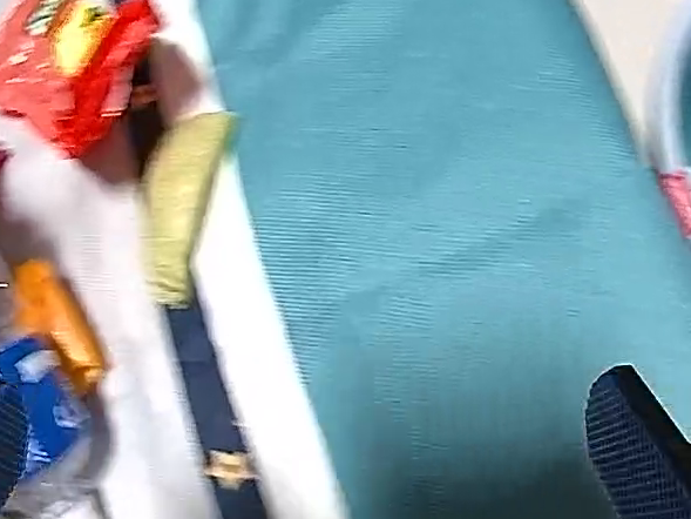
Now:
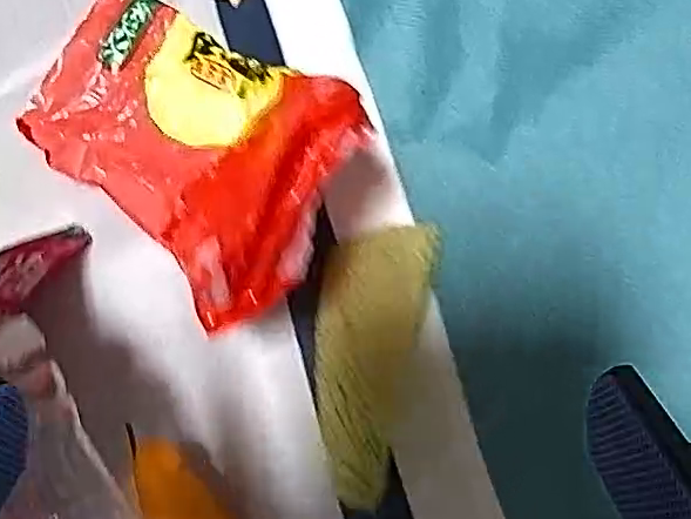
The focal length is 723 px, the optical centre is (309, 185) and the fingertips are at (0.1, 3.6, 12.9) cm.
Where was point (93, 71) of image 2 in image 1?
[20, 39]
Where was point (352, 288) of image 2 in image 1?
[173, 152]
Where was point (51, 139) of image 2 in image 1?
out of view
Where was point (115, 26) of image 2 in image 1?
[38, 9]
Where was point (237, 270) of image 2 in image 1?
[83, 131]
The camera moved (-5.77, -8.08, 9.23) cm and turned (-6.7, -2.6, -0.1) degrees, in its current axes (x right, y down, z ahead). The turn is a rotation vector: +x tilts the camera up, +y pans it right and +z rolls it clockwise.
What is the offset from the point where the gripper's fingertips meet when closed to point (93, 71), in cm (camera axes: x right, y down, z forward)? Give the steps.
Match in image 1: (20, 39)
Lens distortion: too large to triangulate
Estimated depth ~ 28.0 cm
Right of the camera ~ -8.7 cm
Down from the camera ~ -4.6 cm
Offset = (right, down, depth) - fingertips = (-8.7, -4.6, 28.0) - (0.1, 3.6, 12.9) = (-8.8, -8.2, 15.1) cm
Would closing now pinch that exact spot? no
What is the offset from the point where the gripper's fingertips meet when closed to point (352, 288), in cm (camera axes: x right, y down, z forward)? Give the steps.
Match in image 1: (173, 152)
Lens distortion: small
Without the rotation = (173, 152) rotated by (6.7, 2.6, 0.1) degrees = (205, 67)
Parallax in y = 67 - 288 = -221 px
Pixels from centre = 67 - 185 = -118 px
Depth = (focal length * move down - pixels from centre * move ahead) / parallax = (723 * (-8.08) - (-118) * 9.23) / (-221) = (-5841.84 - (-1089.14)) / (-221) = -4752.7 / (-221) = 21.5 cm
Right of the camera = (x - centre x) * depth / focal length = (352 - 309) * 21.5 / 723 = 1.3 cm
Down from the camera = (y - centre y) * depth / focal length = (288 - 185) * 21.5 / 723 = 3.1 cm
Offset = (right, down, depth) - fingertips = (1.3, 3.1, 21.5) - (0.1, 3.6, 12.9) = (1.2, -0.5, 8.6) cm
Would closing now pinch that exact spot? no
